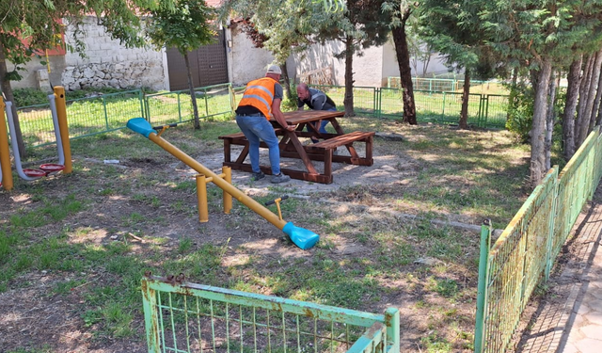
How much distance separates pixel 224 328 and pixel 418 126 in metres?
9.89

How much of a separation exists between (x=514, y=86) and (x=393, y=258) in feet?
23.4

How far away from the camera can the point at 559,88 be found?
11312 millimetres

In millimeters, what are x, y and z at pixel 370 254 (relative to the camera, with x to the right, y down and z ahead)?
(662, 748, 5176)

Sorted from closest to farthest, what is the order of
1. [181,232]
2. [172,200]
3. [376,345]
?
[376,345] → [181,232] → [172,200]

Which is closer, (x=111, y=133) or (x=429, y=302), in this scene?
(x=429, y=302)

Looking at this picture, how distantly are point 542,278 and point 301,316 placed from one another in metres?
2.10

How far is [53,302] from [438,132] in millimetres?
9556

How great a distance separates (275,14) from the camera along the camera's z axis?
1270 cm

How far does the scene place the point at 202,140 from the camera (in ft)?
36.8

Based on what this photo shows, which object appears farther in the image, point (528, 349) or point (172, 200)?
point (172, 200)

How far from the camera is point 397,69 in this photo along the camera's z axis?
867 inches

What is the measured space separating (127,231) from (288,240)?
180 centimetres

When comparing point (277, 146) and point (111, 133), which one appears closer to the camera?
point (277, 146)

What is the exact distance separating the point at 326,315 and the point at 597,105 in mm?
8687

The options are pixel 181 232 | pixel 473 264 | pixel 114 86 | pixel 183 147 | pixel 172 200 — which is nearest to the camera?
pixel 473 264

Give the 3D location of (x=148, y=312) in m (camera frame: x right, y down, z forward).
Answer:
(-0.72, 0.64, 2.53)

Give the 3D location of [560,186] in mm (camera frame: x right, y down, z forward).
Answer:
(2187, 87, 4559)

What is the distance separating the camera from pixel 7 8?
6.49m

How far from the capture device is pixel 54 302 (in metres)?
4.30

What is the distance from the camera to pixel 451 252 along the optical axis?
17.0ft

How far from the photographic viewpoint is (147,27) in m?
11.3

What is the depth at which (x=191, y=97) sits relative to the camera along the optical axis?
12672mm
